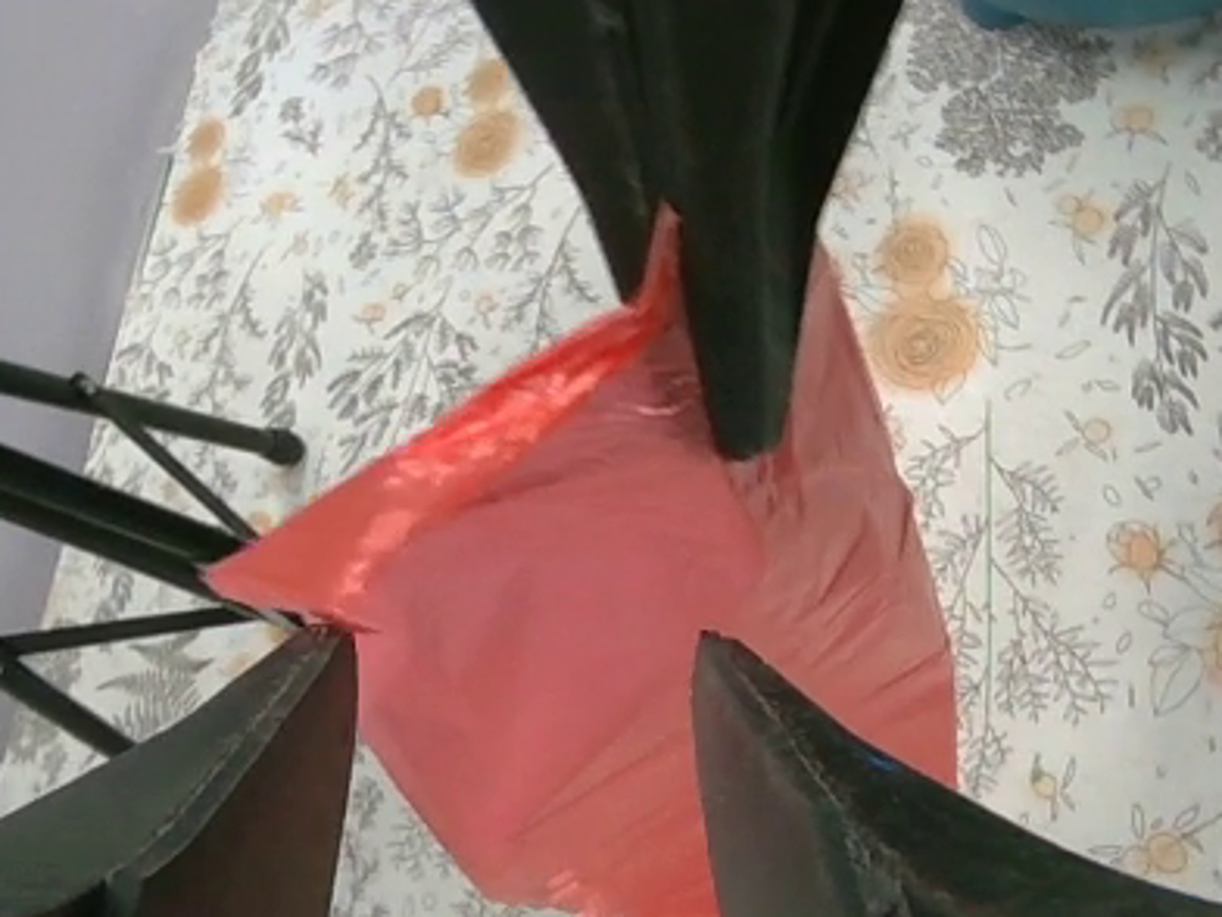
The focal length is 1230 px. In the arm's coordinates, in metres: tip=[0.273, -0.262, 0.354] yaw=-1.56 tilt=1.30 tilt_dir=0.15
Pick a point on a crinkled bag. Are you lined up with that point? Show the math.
Crinkled bag: pixel (528, 572)
Going straight down, the gripper lands at: (614, 710)
Error right in the image ≈ 0.002 m
Error up in the image ≈ 0.011 m
Image right, in the arm's axes = (cos(yaw), sin(yaw)) = (cos(-1.56), sin(-1.56)) = (0.011, -1.000)
Image up, in the arm's axes = (-sin(yaw), cos(yaw)) = (1.000, 0.011)
Move = error right * image right + error up * image up = 0.002 * (0.011, -1.000) + 0.011 * (1.000, 0.011) = (0.011, -0.002) m
New position = tip + move = (0.273, -0.262) + (0.011, -0.002) = (0.284, -0.264) m
Length of the move = sqrt(0.011^2 + (-0.002)^2) = 0.011 m
Lined up (within 0.02 m)? 0.011 < 0.02, so yes
